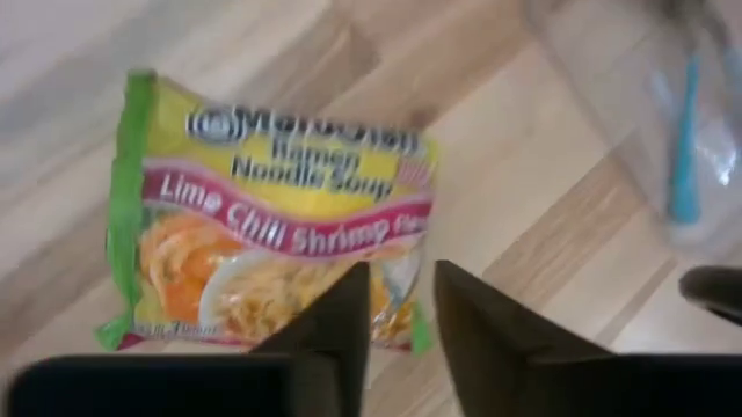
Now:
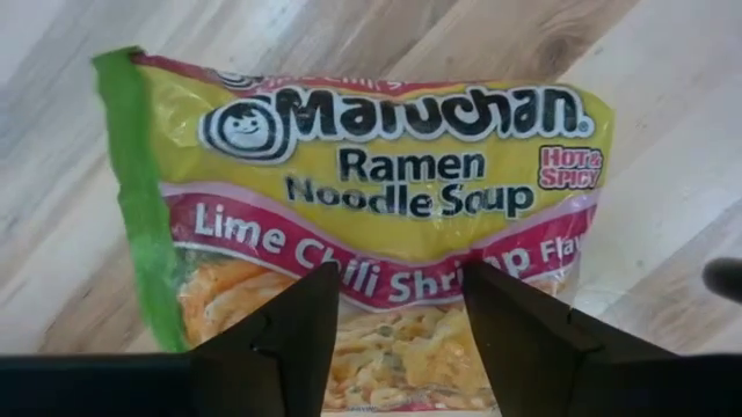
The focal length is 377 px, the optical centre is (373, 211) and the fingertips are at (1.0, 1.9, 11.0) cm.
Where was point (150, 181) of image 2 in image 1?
[138, 155]
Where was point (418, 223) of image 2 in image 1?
[314, 192]
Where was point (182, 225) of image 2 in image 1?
[152, 188]
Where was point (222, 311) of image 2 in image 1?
[170, 249]
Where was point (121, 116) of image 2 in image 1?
[135, 109]
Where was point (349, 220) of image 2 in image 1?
[270, 188]
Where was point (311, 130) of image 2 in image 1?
[255, 126]
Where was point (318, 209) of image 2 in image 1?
[250, 179]
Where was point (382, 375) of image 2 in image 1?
[284, 311]
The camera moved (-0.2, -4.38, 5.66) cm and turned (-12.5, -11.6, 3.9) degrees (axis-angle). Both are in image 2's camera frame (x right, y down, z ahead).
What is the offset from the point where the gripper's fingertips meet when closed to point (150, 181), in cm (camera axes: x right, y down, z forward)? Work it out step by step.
In image 1: (138, 155)
Lens distortion: small
Corrected for the turn = (138, 155) rotated by (12.5, 11.6, -3.9) degrees = (219, 90)
Shift in y = 90 - 181 = -91 px
Pixels from centre = 90 - 211 = -121 px
Depth = (focal length · move down - pixels from centre · move ahead) / shift = (377 · (-4.38) - (-121) · 5.66) / (-91) = (-1651.26 - (-684.86)) / (-91) = -966.4 / (-91) = 10.6 cm
Right of the camera = (x - centre x) · depth / focal length = (150 - 373) · 10.6 / 377 = -6.3 cm
Down from the camera = (y - centre y) · depth / focal length = (181 - 211) · 10.6 / 377 = -0.8 cm
Offset = (right, down, depth) - fingertips = (-6.3, -0.8, 10.6) - (1.0, 1.9, 11.0) = (-7.3, -2.7, -0.4) cm
Between the fingers? no
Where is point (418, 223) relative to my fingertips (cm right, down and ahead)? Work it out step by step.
In image 1: (314, 192)
Lens distortion: small
Corrected for the turn = (314, 192) rotated by (12.5, 11.6, -3.9) degrees = (386, 109)
Shift in y = 109 - 223 = -114 px
Pixels from centre = 109 - 211 = -102 px
Depth = (focal length · move down - pixels from centre · move ahead) / shift = (377 · (-4.38) - (-102) · 5.66) / (-114) = (-1651.26 - (-577.32)) / (-114) = -1073.94 / (-114) = 9.4 cm
Right of the camera = (x - centre x) · depth / focal length = (418 - 373) · 9.4 / 377 = 1.1 cm
Down from the camera = (y - centre y) · depth / focal length = (223 - 211) · 9.4 / 377 = 0.3 cm
Offset = (right, down, depth) - fingertips = (1.1, 0.3, 9.4) - (1.0, 1.9, 11.0) = (0.1, -1.6, -1.6) cm
Between the fingers? no
